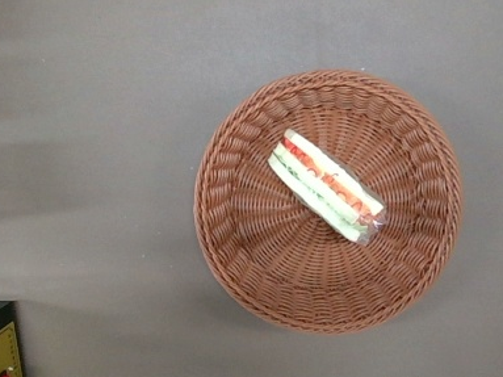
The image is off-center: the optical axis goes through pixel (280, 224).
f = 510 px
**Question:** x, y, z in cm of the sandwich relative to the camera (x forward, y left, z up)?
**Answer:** (51.2, -4.6, 3.8)

